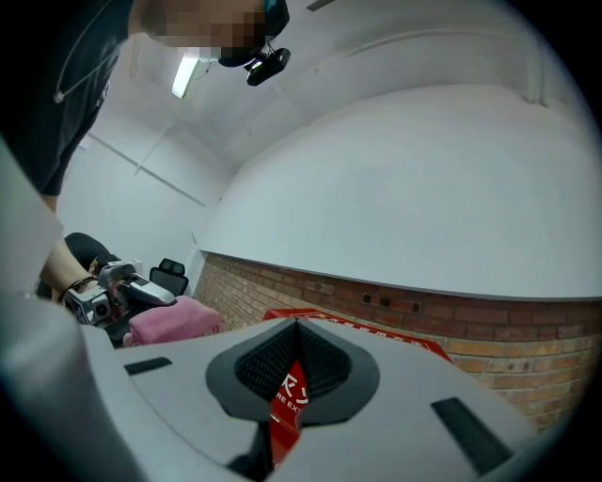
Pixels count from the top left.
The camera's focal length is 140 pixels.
[INFO] the surface at (220,126) depth from viewpoint: 63.9 in
[INFO] the surface at (272,308) depth from viewpoint: 33.0 in
[INFO] closer one (the surface at (329,125), the surface at (318,210)): the surface at (318,210)
[INFO] distance camera to the surface at (196,189): 79.3 in
